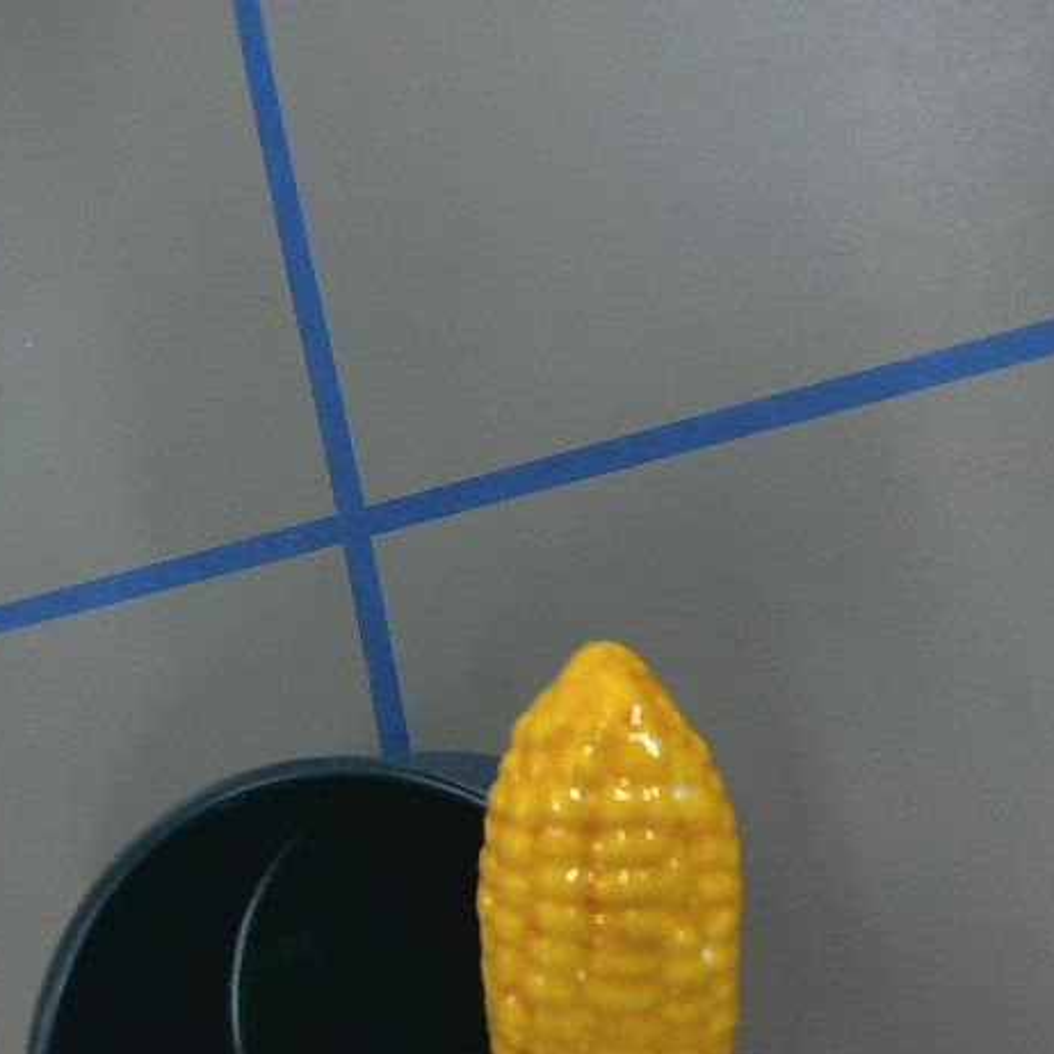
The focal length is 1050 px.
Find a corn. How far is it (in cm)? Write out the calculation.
Position in the image: (612, 893)
Endpoints: (480, 868), (740, 868)
Size in the image = 740 - 480 = 260 px
Actual size ≈ 3.6 cm
Distance from the camera = focal length · actual size / size in the image = 1050 · 3.6 / 260 = 14.5 cm
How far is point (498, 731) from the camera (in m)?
0.330
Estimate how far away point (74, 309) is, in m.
0.385
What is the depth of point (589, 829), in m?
0.139
